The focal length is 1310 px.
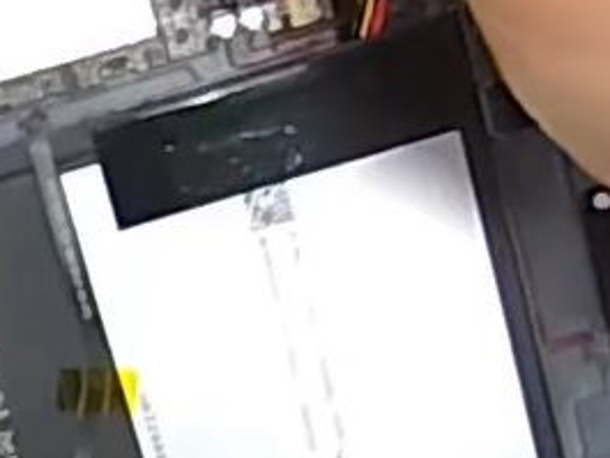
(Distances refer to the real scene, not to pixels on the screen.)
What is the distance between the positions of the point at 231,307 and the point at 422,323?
0.037 metres

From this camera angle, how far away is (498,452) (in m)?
0.262

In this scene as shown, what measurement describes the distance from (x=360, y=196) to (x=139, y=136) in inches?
1.69

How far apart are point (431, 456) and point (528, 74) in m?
0.092

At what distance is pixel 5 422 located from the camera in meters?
0.239

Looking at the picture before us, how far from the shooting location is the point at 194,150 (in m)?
0.242

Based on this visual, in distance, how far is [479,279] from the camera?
258mm

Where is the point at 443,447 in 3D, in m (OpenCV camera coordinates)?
(0.026, 0.042, 0.260)

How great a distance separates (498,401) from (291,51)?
0.078 metres

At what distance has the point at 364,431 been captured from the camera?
10.08 inches

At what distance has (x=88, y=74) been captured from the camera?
0.236 metres

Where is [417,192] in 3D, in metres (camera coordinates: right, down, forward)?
(0.020, -0.007, 0.253)

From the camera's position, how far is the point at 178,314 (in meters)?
0.244

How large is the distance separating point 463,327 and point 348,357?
2.3cm

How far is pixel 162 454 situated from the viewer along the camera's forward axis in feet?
0.809

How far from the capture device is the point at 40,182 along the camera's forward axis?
23.4cm

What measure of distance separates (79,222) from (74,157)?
12 mm

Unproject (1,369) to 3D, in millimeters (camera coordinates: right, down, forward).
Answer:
(-56, 26, 237)
